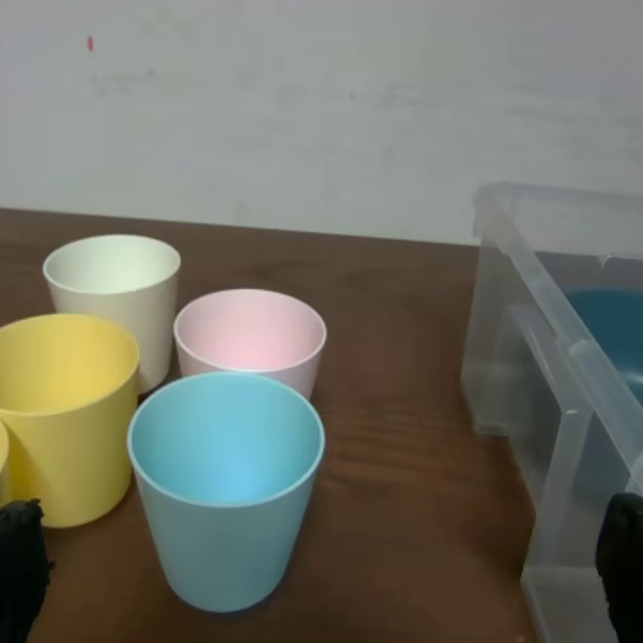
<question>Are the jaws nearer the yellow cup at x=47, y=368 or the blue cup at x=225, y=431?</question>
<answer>blue cup</answer>
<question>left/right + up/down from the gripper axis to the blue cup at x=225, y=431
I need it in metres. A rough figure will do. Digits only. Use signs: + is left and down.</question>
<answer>0.04, 0.10</answer>
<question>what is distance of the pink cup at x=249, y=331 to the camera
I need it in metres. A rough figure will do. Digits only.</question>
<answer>0.37</answer>
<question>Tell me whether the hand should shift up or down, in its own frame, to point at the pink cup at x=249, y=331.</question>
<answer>down</answer>
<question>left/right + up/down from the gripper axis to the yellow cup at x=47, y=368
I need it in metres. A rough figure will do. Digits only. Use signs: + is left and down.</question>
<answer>0.14, 0.09</answer>
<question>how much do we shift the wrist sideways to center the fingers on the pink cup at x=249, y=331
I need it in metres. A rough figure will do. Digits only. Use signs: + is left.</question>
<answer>0.04</answer>
